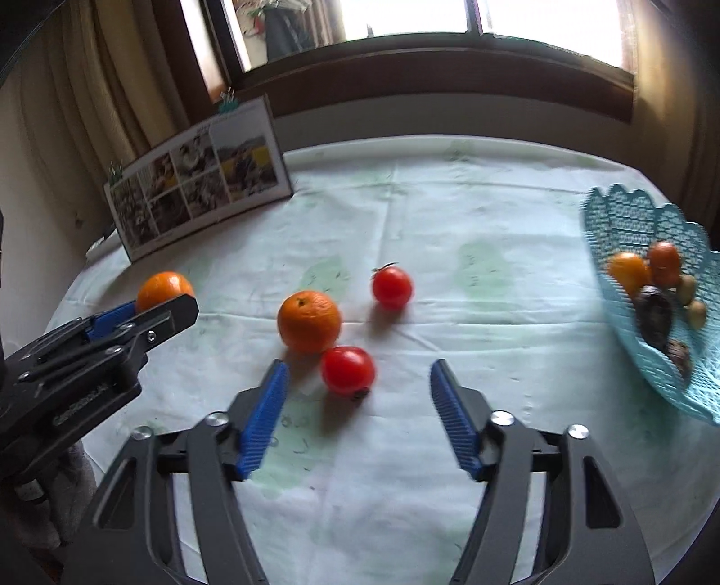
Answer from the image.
So how far away from us is the point at (329, 506) in this picture?
About 10.8 centimetres
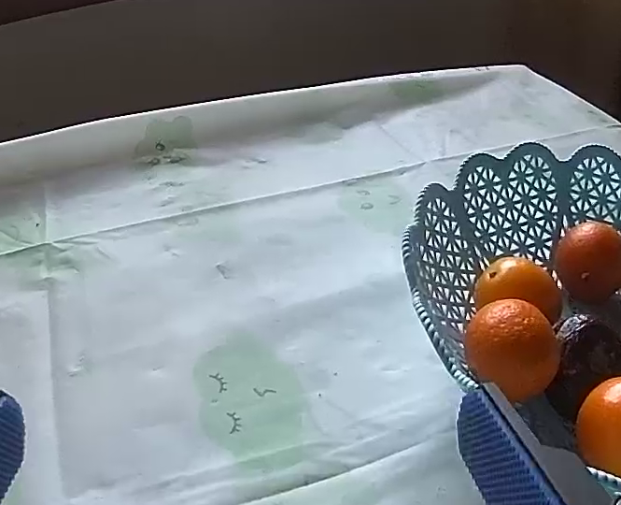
So how far away from us is the point at (328, 428) in this picture?
About 22.3 centimetres
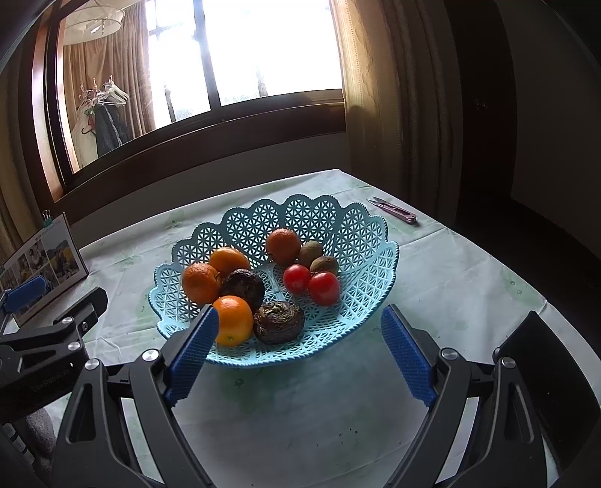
So how far away from us is the point at (455, 82) in this picture?
About 75.1 centimetres
